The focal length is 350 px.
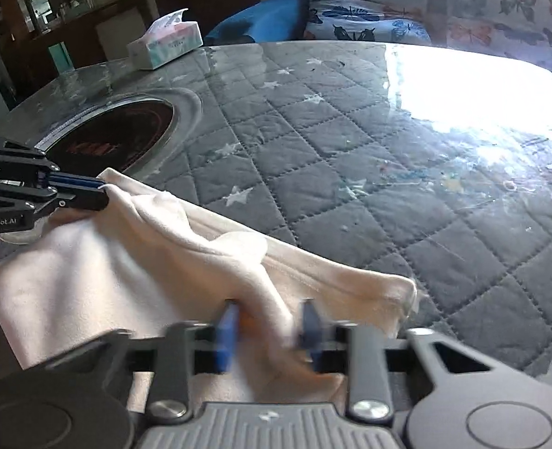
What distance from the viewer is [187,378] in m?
0.065

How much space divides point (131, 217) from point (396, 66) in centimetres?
37.9

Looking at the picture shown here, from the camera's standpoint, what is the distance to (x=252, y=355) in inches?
5.49

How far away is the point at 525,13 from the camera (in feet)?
3.496

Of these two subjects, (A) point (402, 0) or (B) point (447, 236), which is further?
(A) point (402, 0)

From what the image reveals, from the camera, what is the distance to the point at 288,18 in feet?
4.673

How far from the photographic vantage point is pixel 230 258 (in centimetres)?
16.5

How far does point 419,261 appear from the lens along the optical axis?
0.641ft

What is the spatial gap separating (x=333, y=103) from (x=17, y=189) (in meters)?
0.306

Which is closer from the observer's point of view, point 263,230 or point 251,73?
point 263,230

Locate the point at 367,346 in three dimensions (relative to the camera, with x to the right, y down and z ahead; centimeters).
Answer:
(2.3, 3.0, 8.0)

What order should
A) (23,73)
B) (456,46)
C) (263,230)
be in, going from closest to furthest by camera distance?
(263,230), (456,46), (23,73)

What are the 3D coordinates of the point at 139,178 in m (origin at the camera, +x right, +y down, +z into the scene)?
(-0.131, -0.044, 0.311)

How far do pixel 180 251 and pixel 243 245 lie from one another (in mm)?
33

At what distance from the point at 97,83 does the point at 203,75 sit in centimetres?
28.9

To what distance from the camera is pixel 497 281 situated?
0.574ft

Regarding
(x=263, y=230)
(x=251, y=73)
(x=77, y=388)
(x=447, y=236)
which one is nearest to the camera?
(x=77, y=388)

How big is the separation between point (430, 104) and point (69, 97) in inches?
25.79

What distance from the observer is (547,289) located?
16.1 centimetres

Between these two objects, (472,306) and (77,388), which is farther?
(472,306)

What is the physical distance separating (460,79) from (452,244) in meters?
0.277

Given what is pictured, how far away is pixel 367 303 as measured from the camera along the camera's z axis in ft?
0.507

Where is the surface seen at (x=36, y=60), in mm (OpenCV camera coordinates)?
(-2767, -1918, 2958)
